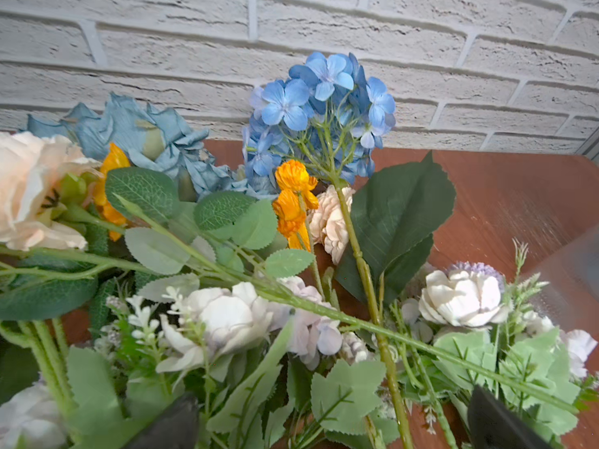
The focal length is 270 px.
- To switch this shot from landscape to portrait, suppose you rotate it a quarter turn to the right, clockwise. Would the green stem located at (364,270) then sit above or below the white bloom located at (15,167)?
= below
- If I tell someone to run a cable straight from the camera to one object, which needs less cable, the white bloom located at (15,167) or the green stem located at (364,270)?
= the white bloom
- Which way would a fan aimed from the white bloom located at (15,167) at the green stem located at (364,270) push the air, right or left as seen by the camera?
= right
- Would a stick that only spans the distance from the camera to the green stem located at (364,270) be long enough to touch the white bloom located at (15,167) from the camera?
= yes
